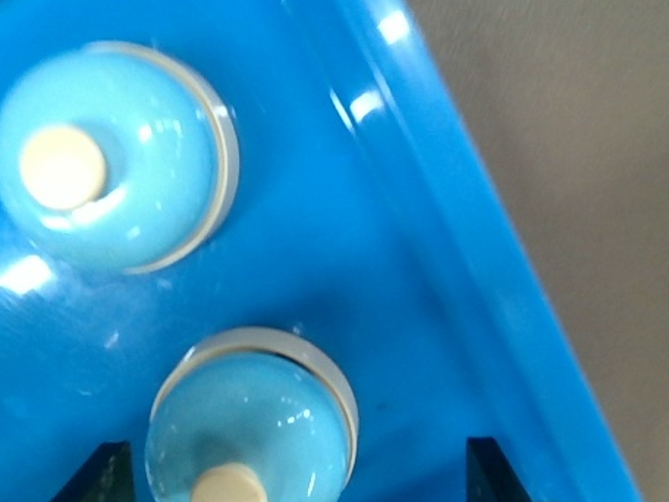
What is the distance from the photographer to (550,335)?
0.465 feet

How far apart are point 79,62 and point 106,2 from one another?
0.04 meters

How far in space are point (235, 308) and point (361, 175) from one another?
2.26 inches

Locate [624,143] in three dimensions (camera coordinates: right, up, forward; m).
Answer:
(0.084, 0.031, 0.163)

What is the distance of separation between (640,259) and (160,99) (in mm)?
144

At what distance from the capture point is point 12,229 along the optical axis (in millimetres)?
177

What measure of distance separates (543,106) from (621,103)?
2.2 cm

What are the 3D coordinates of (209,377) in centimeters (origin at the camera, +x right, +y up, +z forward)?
(-3.4, -3.4, 15.2)

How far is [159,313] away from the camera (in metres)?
0.18

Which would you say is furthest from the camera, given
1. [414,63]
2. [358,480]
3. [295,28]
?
[358,480]

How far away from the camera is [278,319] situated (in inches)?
7.06

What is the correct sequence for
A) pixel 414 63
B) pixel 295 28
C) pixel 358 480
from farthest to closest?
pixel 358 480 > pixel 295 28 > pixel 414 63

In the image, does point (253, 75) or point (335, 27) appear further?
point (253, 75)

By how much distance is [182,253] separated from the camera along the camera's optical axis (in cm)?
15.7

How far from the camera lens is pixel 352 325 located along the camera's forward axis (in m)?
0.18

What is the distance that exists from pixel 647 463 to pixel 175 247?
162 millimetres

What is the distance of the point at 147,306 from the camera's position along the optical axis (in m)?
0.18

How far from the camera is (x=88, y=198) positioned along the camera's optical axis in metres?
0.13

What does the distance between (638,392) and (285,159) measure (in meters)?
0.13

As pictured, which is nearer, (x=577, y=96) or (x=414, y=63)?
(x=414, y=63)

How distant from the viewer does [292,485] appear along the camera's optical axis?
0.480 ft

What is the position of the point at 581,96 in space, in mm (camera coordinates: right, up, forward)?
(71, 44, 161)
